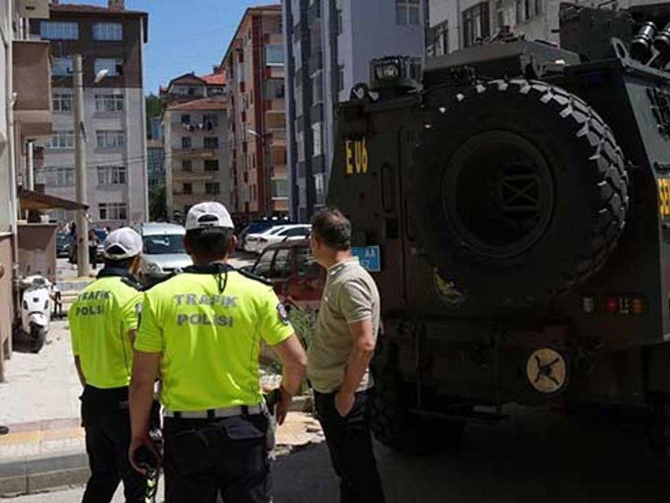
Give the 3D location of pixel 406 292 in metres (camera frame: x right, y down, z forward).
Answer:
(0.45, 0.26, 5.61)

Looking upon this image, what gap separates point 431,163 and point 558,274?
3.18 feet

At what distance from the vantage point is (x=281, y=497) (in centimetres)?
564

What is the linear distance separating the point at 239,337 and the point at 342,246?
3.34 ft

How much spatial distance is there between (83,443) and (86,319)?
2512 mm

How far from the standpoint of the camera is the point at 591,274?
4.43 m

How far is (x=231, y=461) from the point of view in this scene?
3.32 m

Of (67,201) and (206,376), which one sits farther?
(67,201)

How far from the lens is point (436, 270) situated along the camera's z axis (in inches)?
197

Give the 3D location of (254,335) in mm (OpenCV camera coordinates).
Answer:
(-311, 325, 3459)

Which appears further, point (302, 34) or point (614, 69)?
point (302, 34)

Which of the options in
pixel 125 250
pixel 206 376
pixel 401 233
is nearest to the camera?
pixel 206 376

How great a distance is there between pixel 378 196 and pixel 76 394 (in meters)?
4.61

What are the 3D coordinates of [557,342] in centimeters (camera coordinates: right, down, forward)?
(118, 48, 470)

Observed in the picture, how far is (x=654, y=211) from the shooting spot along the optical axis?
4.46 metres

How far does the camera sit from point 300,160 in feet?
172

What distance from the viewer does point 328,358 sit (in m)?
4.37

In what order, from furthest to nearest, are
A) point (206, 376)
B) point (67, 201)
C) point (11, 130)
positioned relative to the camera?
point (67, 201), point (11, 130), point (206, 376)

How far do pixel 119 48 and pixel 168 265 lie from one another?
161 feet

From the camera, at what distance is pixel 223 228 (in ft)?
11.6

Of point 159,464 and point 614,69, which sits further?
point 614,69

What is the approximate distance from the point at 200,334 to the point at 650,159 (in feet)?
8.42

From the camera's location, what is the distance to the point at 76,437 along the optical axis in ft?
22.8
